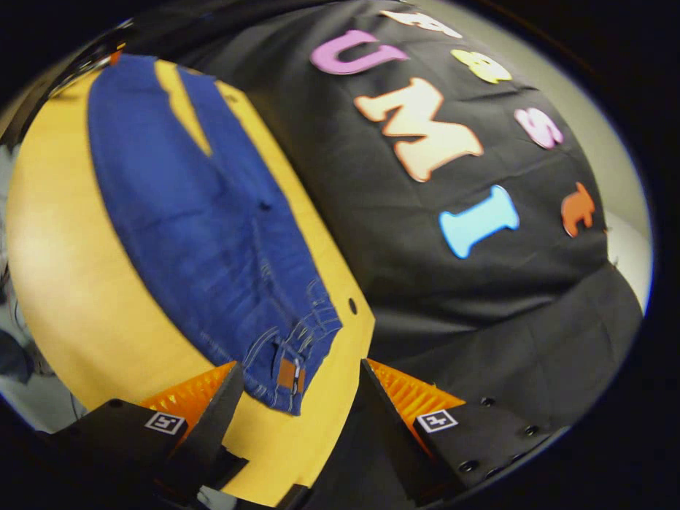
Can you tell me which is farther away, the blue jeans near (201,211) or the waist near (292,366)? waist
Can you tell me which is farther away, pixel (287,366) or pixel (127,218)? pixel (287,366)
Can you tell me which is farther away, pixel (252,273) or pixel (441,174)? pixel (441,174)
Can you tell me which is farther away, pixel (112,190) or pixel (411,231)? pixel (411,231)
